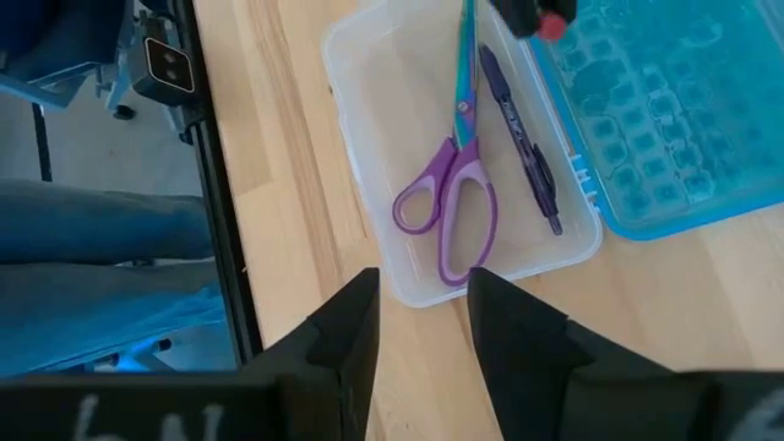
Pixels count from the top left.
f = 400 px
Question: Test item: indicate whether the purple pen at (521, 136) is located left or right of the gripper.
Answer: I'd say right.

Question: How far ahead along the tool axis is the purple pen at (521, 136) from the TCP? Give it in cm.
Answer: The purple pen at (521, 136): 17 cm.

